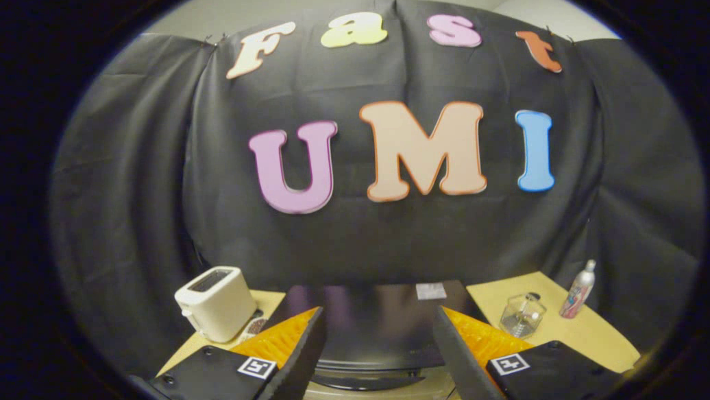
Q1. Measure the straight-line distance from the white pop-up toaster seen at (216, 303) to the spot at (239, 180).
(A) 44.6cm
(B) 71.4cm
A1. (A) 44.6cm

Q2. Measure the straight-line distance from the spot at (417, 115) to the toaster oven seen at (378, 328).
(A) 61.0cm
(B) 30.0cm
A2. (A) 61.0cm

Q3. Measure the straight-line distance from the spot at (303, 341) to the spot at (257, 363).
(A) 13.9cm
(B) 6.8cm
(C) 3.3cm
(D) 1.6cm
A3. (C) 3.3cm

